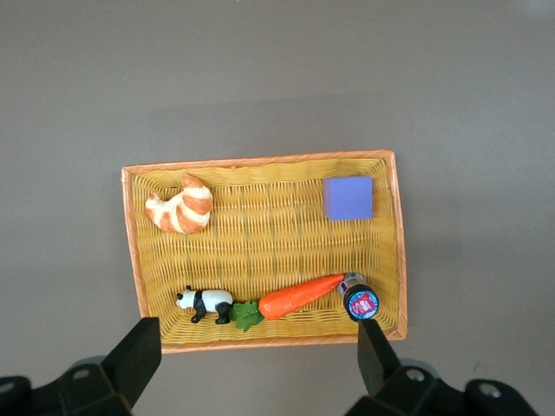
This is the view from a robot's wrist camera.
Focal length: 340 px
<question>gripper axis vs the tray @ <260, 256>: inside 2.7 centimeters? (Y/N)</question>
<answer>N</answer>
<question>How far must the end effector move forward until its tips are level with the tray @ <260, 256>? Roughly is fine.</question>
<answer>Approx. 38 centimeters.</answer>
